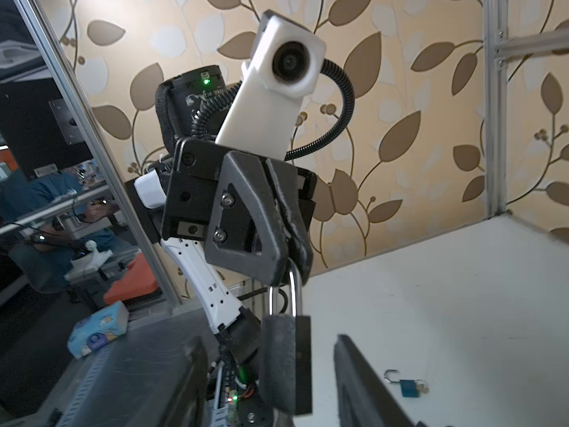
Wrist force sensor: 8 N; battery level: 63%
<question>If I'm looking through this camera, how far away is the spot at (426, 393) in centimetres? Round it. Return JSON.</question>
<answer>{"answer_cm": 46}</answer>
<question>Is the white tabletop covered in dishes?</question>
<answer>No, there are no dishes on the white tabletop.</answer>
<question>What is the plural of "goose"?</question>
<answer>Geese</answer>
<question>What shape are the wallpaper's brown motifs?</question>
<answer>Pointed leaf shapes</answer>
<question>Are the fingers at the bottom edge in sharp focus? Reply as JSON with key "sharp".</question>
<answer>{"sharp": false}</answer>
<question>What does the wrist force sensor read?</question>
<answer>8 N</answer>
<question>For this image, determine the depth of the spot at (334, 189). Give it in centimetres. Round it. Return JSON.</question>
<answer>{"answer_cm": 78}</answer>
